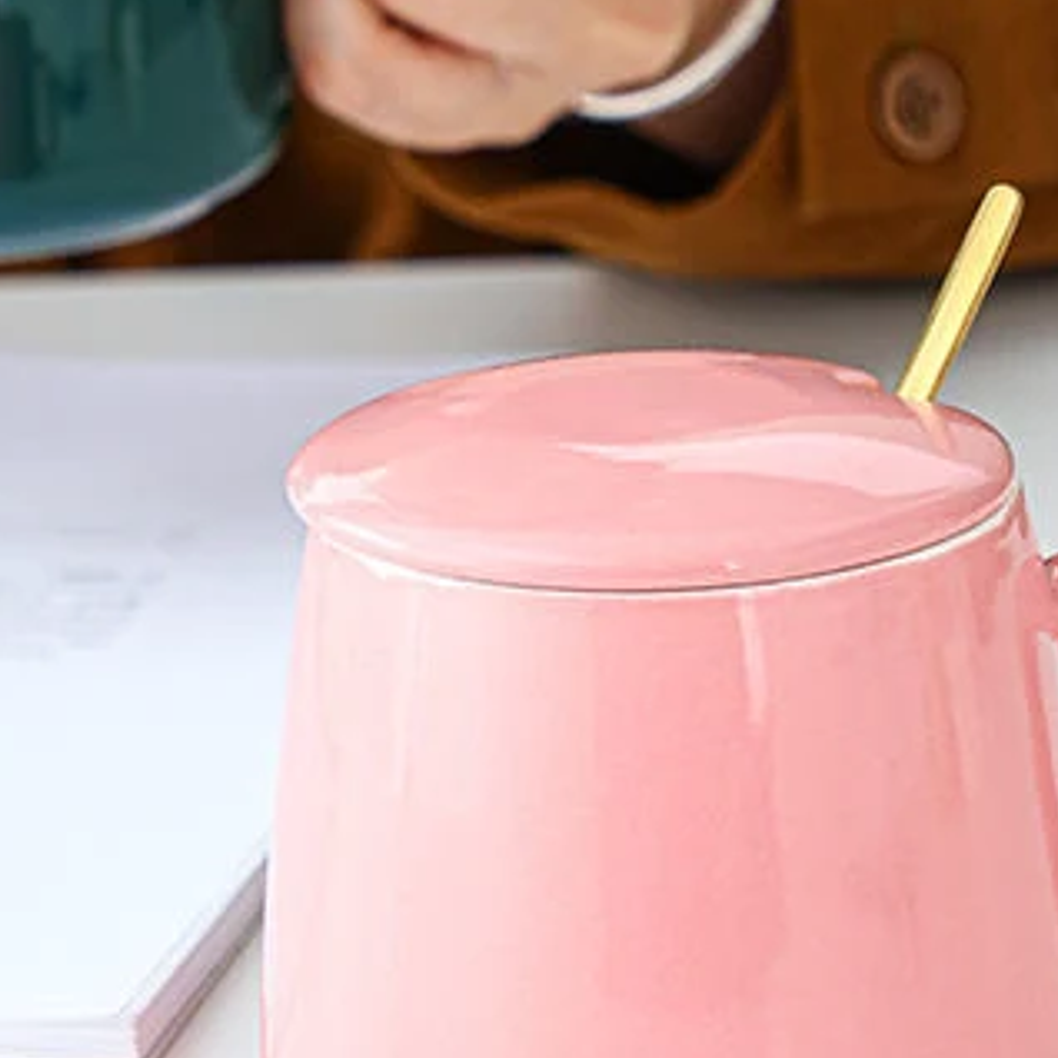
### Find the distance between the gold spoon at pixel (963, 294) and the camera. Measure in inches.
25.6

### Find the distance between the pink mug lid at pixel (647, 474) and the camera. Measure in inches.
24.1

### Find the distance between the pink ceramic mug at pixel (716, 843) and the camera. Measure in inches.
23.8

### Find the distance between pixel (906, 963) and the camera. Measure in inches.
24.1

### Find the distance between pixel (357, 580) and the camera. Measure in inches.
24.4

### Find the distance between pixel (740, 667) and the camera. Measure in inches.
23.6

